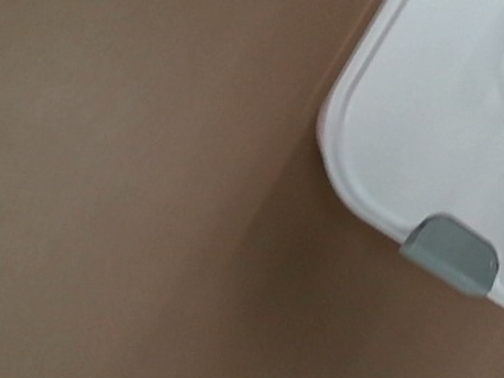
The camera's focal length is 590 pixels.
- Turning the photo upside down by spinning it 180 degrees, on which side would the grey clip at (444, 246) appear, left or right?
- Left
- Measured horizontally, which side edge of the photo is a shorter distance from the grey clip: left or right?
- Right
